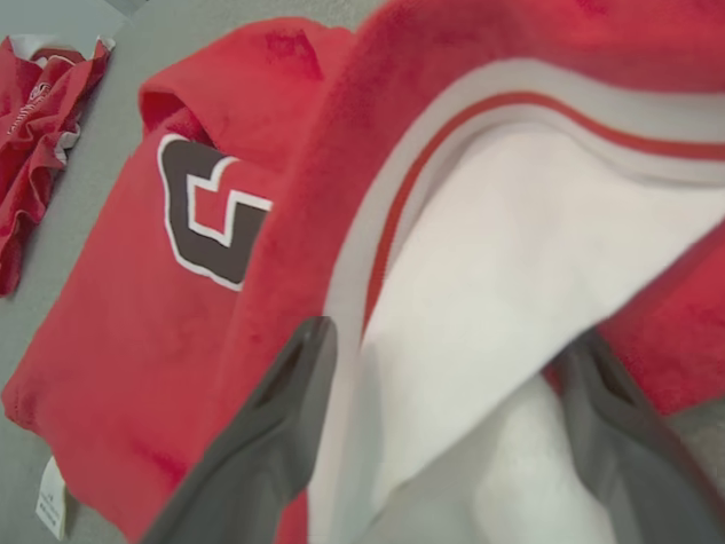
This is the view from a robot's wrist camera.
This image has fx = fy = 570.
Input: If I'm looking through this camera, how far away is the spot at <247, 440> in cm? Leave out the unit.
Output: 8.0
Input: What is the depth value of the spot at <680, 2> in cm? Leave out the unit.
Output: 8.3
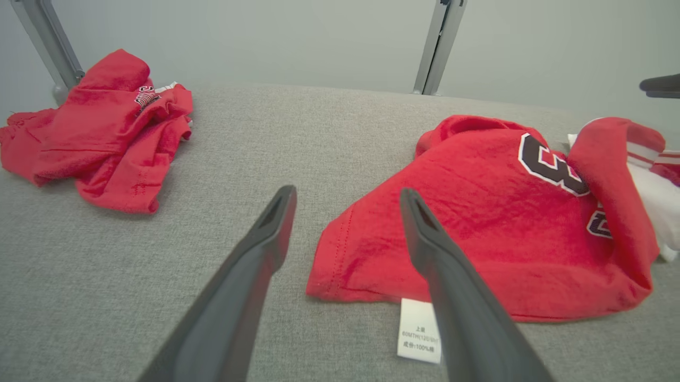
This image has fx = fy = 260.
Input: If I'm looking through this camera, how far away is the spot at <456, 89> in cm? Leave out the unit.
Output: 77.8
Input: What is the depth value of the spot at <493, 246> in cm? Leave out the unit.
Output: 19.2
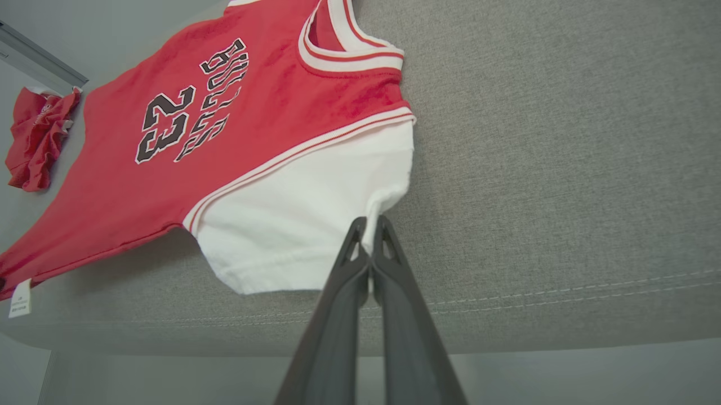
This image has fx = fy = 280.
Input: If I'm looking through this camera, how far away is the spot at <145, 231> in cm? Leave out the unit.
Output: 22.4
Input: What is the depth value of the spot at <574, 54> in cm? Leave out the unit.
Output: 18.3
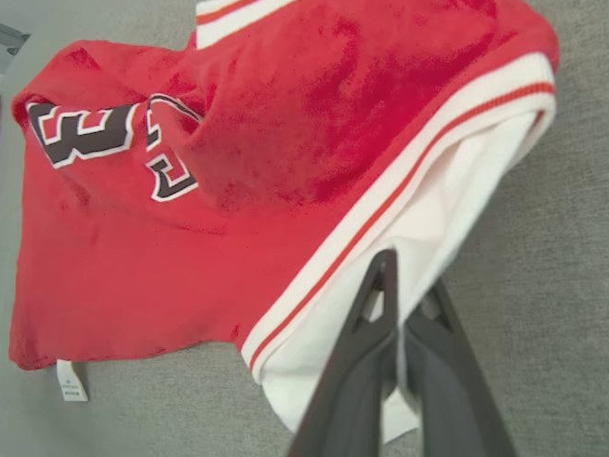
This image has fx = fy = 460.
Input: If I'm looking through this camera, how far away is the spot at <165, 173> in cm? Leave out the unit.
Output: 23.9
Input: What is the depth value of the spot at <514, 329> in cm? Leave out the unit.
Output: 14.5
